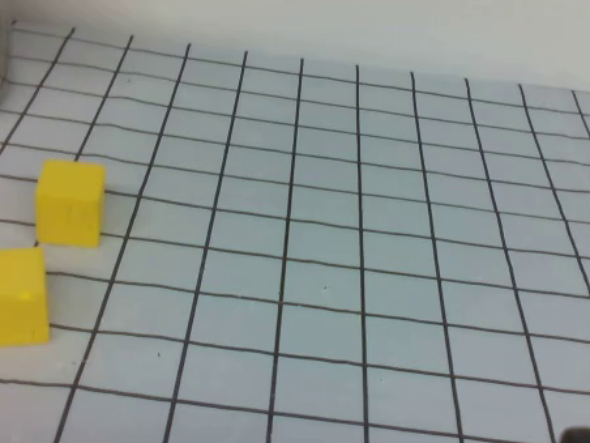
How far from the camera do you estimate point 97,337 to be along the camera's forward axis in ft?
1.362

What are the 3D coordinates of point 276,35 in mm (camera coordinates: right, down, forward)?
(-17, -162, 710)

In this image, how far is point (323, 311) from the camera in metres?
0.455

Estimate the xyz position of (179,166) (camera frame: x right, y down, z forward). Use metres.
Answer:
(-0.079, -0.037, 0.546)

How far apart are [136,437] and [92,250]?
0.140 meters

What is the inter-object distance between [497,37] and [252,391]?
0.441m

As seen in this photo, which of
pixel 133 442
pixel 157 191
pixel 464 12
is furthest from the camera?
pixel 464 12

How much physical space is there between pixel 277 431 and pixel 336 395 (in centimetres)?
4.0

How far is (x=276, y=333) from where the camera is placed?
0.435 metres

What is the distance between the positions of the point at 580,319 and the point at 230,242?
221mm

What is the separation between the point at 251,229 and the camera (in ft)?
1.657

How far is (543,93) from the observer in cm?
71.4

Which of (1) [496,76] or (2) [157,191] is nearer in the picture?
(2) [157,191]

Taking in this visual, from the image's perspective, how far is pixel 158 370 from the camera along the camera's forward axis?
0.403 metres

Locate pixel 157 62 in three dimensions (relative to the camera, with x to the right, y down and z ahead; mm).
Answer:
(-110, -127, 649)

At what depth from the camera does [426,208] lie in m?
0.552

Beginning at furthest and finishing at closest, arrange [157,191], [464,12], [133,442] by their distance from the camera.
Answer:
1. [464,12]
2. [157,191]
3. [133,442]

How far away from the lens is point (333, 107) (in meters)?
0.639

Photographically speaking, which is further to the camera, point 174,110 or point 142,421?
point 174,110

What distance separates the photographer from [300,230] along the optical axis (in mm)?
511

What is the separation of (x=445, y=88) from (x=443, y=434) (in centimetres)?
37.4

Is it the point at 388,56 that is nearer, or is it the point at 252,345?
the point at 252,345

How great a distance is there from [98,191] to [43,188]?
3.0 centimetres
